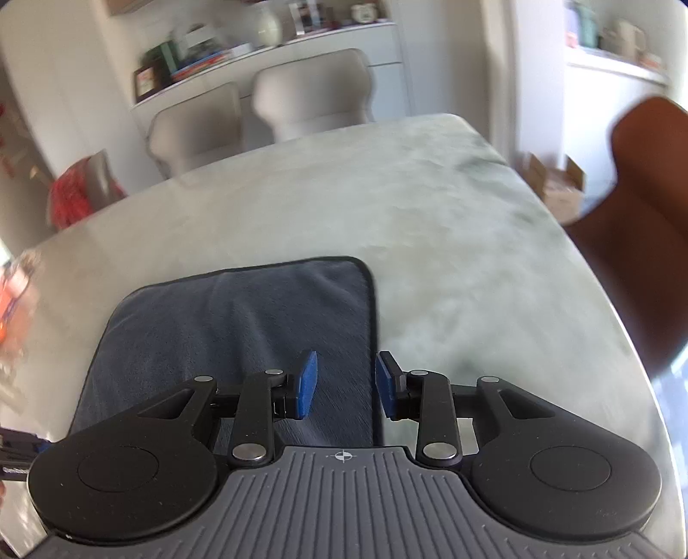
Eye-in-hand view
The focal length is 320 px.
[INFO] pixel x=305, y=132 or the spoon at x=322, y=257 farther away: not visible
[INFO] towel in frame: true
